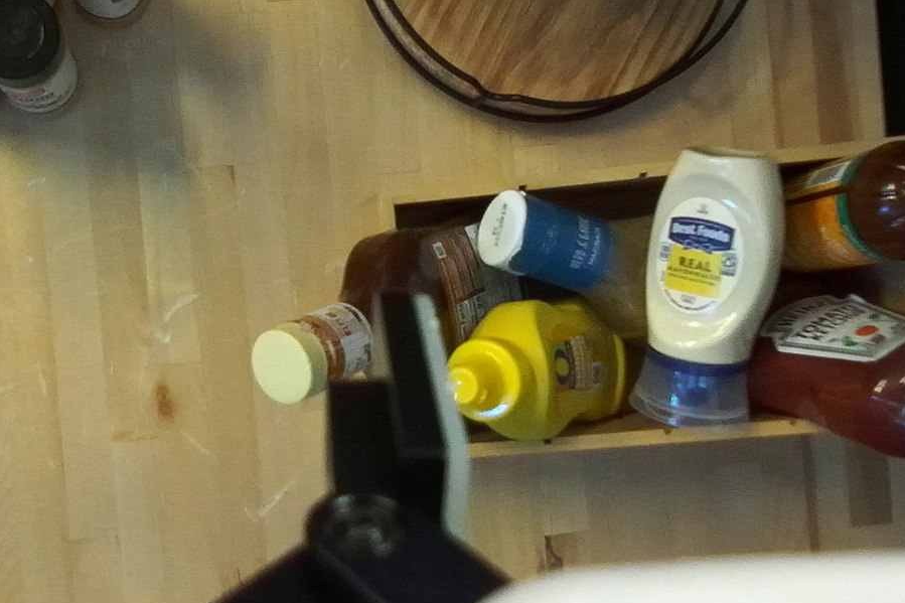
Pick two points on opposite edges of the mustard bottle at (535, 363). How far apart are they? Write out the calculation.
Real span: about 7.1 cm
Opposite edges: (520, 301), (554, 436)
Span in pixels = sqrt((554 - 520)^2 + (436 - 301)^2) = 139 px
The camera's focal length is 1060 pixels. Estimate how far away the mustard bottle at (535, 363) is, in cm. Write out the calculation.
Distance from the camera = focal length * real span / span in pixels = 1060 * 7.1 / 139 = 54.1 cm
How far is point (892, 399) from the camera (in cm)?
46.1
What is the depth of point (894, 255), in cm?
49.9
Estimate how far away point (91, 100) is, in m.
0.614
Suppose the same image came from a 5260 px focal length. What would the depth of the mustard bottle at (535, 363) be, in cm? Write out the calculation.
Distance from the camera = focal length * real span / span in pixels = 5260 * 7.1 / 139 = 268.7 cm
